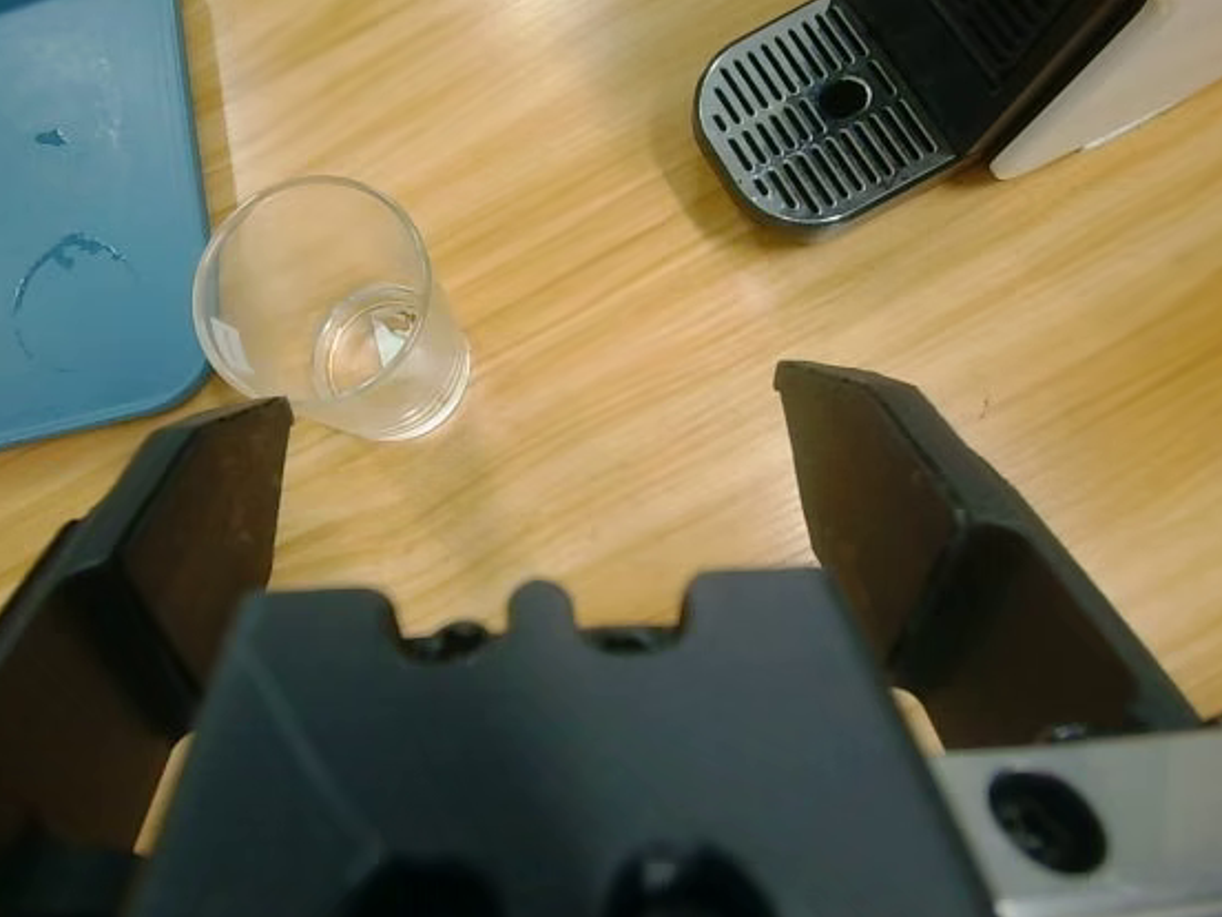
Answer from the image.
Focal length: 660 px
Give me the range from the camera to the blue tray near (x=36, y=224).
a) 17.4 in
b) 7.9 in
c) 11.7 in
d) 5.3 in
c) 11.7 in
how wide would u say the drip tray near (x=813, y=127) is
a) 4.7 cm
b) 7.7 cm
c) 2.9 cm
b) 7.7 cm
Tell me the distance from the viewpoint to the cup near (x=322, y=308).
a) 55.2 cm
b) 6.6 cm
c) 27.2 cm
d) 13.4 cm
c) 27.2 cm
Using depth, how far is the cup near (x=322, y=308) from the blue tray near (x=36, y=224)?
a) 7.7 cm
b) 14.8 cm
b) 14.8 cm
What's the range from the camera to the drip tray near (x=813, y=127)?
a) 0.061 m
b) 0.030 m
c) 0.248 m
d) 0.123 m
c) 0.248 m
